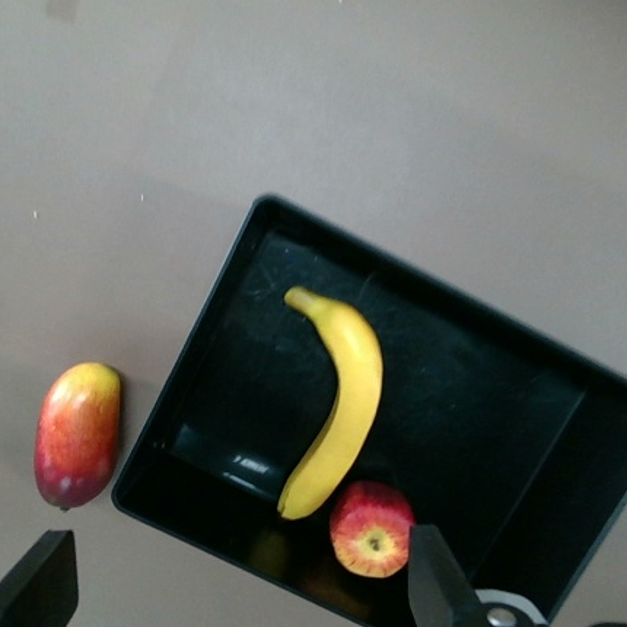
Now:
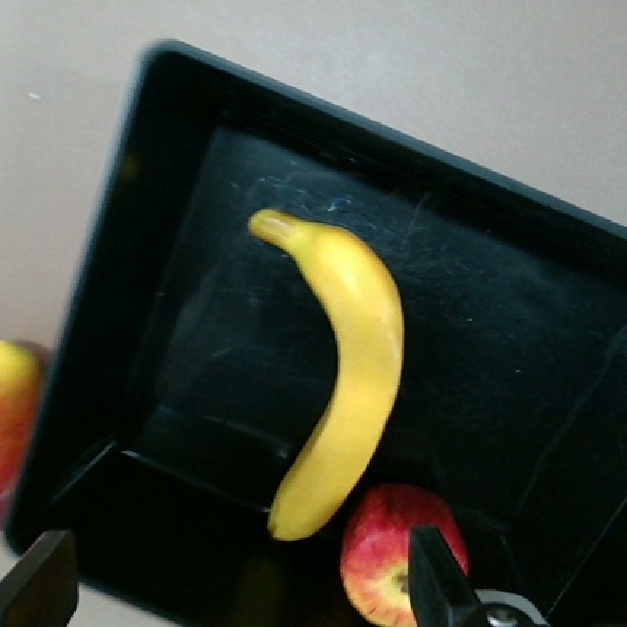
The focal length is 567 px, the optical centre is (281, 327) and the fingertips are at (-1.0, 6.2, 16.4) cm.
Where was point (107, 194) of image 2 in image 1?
[222, 274]
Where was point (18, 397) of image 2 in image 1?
[108, 404]
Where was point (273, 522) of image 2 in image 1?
[282, 505]
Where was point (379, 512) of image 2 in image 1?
[360, 494]
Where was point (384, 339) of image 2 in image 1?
[370, 378]
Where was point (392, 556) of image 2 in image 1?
[369, 523]
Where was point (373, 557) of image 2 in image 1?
[356, 523]
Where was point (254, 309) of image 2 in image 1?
[279, 354]
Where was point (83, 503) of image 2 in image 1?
[150, 483]
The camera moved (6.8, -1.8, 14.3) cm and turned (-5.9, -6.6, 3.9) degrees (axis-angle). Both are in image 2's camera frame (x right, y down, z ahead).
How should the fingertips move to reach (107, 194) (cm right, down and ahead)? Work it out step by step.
In image 1: (222, 274)
Lens distortion: small
Corrected for the turn = (222, 274) rotated by (5.9, 6.6, -3.9) degrees = (282, 217)
Parallax in x = 282 − 107 = 175 px
Pixels from centre = 282 − 281 = 1 px
Depth = (focal length × move right − pixels from centre × move ahead) ÷ parallax = (567 × 6.8 − 1 × 14.3) ÷ 175 = (3855.6 − 14.3) ÷ 175 = 3841.3 ÷ 175 = 22.0 cm
Right of the camera = (x − centre x) × depth ÷ focal length = (107 − 281) × 22.0 ÷ 567 = -6.8 cm
Down from the camera = (y − centre y) × depth ÷ focal length = (194 − 327) × 22.0 ÷ 567 = -5.2 cm
From the fingertips = (right, down, depth) − fingertips = (-6.8, -5.2, 22.0) − (-1.0, 6.2, 16.4) = (-5.8, -11.4, 5.6) cm
Would closing now pinch that exact spot? no
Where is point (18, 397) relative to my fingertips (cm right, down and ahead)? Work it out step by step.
In image 1: (108, 404)
Lens distortion: small
Corrected for the turn = (108, 404) rotated by (5.9, 6.6, -3.9) degrees = (182, 353)
Parallax in x = 182 − 18 = 164 px
Pixels from centre = 182 − 281 = -99 px
Depth = (focal length × move right − pixels from centre × move ahead) ÷ parallax = (567 × 6.8 − (-99) × 14.3) ÷ 164 = (3855.6 − (-1415.7)) ÷ 164 = 5271.3 ÷ 164 = 32.1 cm
Right of the camera ≈ -15.1 cm
Down from the camera ≈ 4.0 cm
From the fingertips = (right, down, depth) − fingertips = (-15.1, 4.0, 32.1) − (-1.0, 6.2, 16.4) = (-14.1, -2.2, 15.7) cm
Would closing now pinch that exact spot? no
